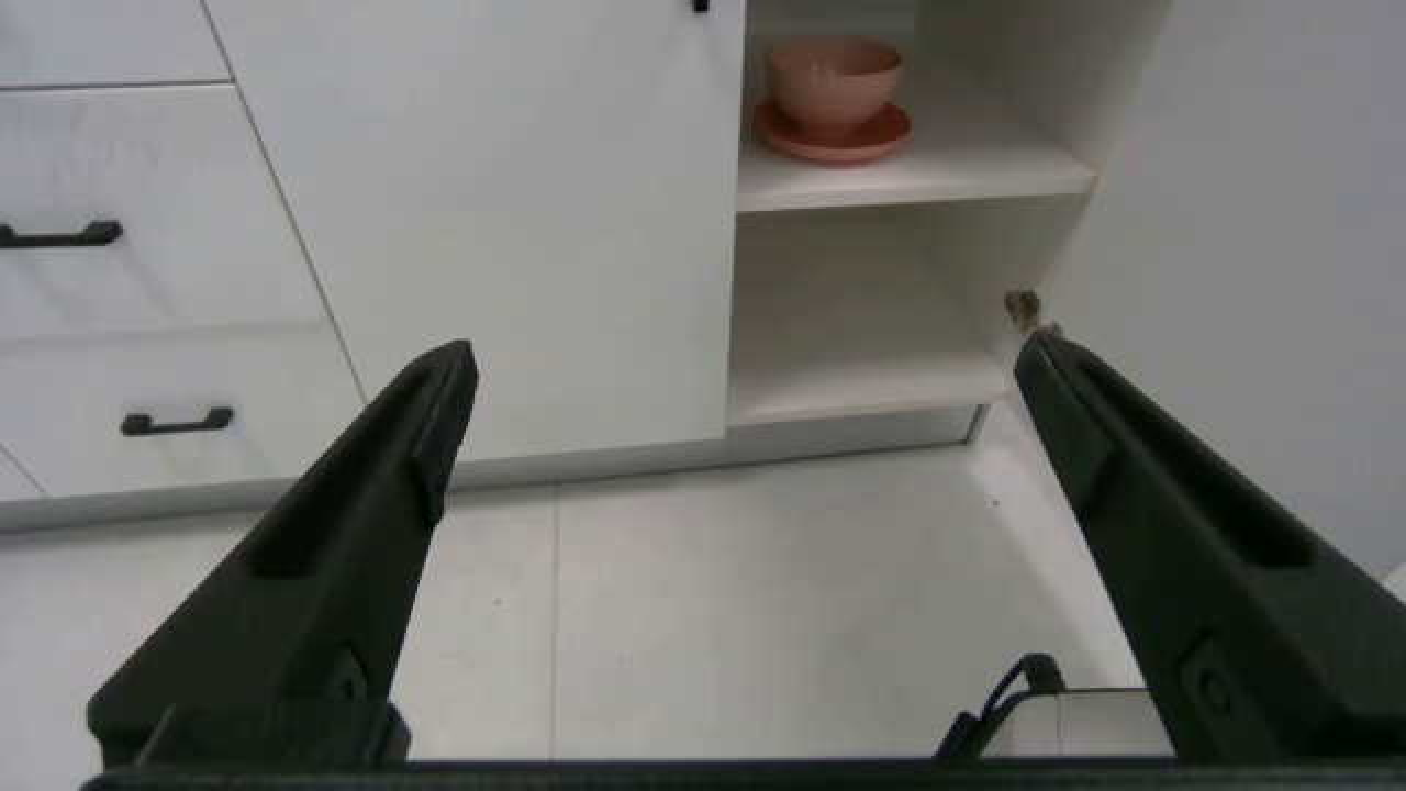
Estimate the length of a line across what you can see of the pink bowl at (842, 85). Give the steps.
Real span ≈ 12.9 cm
Endpoints: (770, 85), (895, 85)
Span in the image = 895 - 770 = 125 px
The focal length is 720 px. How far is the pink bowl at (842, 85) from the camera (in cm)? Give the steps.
Depth = focal length · real span / span in the image = 720 · 12.9 / 125 = 74.3 cm
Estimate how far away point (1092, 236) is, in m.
0.747
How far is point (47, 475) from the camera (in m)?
0.788
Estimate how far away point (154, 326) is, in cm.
67.8
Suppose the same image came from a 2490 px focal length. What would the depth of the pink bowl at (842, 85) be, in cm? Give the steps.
Depth = focal length · real span / span in the image = 2490 · 12.9 / 125 = 257.0 cm
